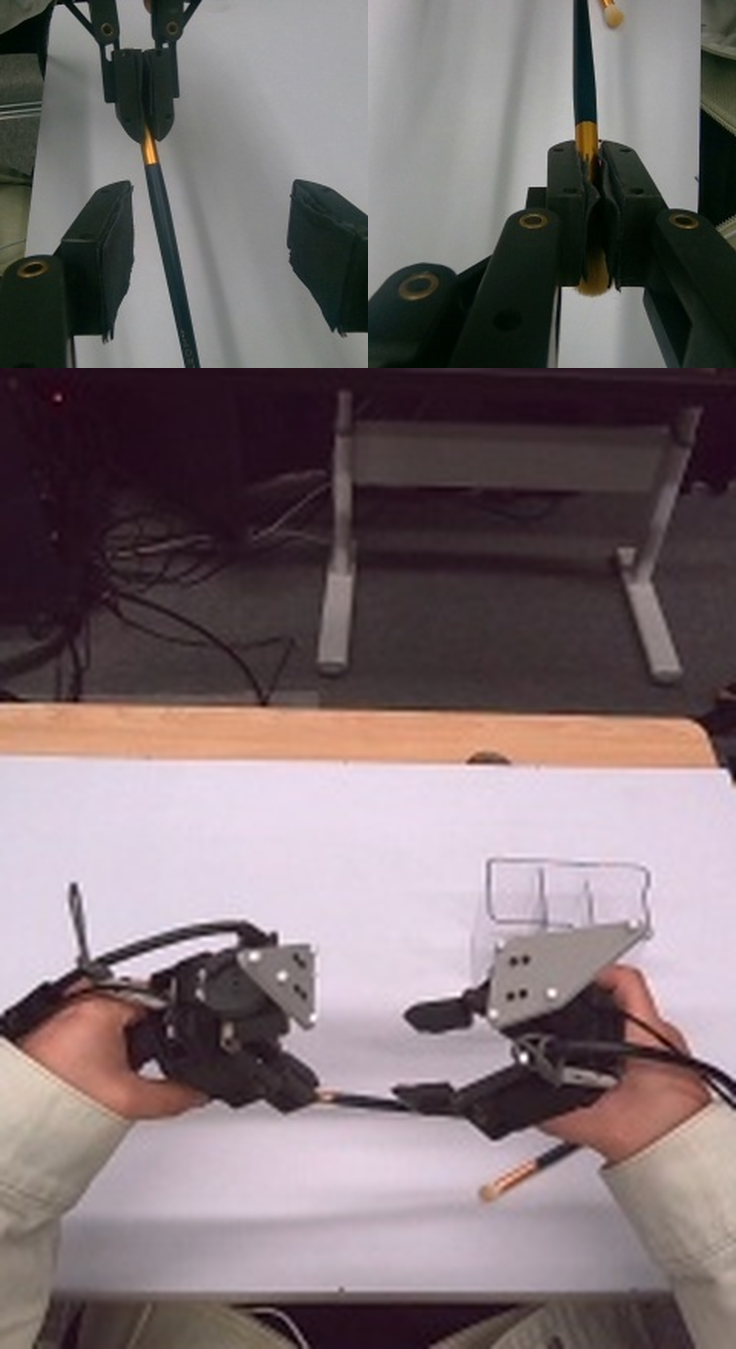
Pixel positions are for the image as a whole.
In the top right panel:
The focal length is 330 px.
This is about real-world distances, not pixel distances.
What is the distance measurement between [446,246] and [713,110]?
0.22 meters

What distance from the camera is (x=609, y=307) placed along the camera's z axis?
20.0cm

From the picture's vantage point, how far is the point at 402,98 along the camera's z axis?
0.21 metres

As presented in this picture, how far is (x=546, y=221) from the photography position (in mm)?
76

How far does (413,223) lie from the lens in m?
0.20

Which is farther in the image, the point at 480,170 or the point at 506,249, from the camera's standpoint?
the point at 480,170

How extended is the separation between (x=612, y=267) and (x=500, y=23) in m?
0.19

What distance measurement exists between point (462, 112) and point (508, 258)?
163mm

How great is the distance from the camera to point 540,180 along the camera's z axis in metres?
0.21

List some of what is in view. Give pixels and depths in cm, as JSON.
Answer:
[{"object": "gold ferrule", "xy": [586, 141], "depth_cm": 10.4}]

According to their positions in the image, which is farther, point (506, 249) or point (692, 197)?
point (692, 197)

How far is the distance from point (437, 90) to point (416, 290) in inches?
6.92

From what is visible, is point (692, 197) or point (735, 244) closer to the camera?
point (692, 197)

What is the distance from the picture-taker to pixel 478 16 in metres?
0.22

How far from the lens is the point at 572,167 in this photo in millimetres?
94

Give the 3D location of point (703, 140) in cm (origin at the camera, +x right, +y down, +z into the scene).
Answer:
(11.9, -3.4, 25.6)

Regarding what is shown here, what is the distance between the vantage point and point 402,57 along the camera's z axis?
0.21m

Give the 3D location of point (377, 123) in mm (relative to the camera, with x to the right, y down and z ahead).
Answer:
(-105, -37, 204)
